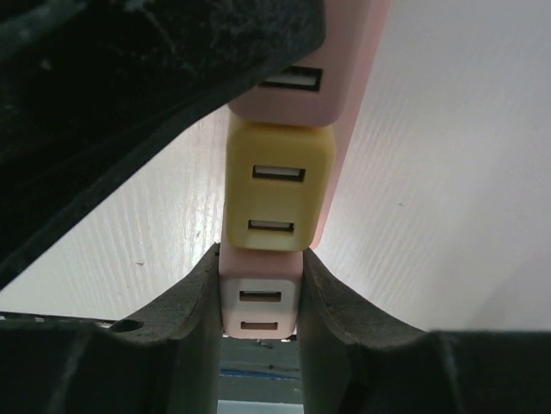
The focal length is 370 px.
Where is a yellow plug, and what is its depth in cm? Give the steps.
Position in the image: (281, 155)
Edge pixels: (227, 180), (324, 191)
Size in the image = √((324 - 227)² + (191 - 180)²) = 98 px
True size ≈ 2.4 cm
Distance = focal length × true size / size in the image = 370 × 2.4 / 98 = 9.1 cm
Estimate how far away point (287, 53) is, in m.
0.064
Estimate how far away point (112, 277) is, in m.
0.235
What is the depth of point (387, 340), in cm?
6.1
